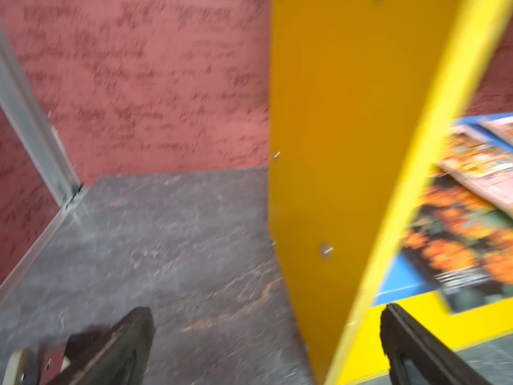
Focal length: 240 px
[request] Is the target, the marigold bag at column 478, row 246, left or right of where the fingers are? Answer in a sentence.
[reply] With the gripper as reference, the marigold bag at column 478, row 246 sits to the right.
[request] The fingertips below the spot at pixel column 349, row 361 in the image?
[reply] No.
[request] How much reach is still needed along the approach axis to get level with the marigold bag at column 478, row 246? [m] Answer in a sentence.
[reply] Looking down the gripper's axis, the fingertips are behind the marigold bag at column 478, row 246 by 0.058 meters.
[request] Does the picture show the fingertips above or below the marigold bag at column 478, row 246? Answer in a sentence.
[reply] In the picture, the fingertips are below the marigold bag at column 478, row 246.
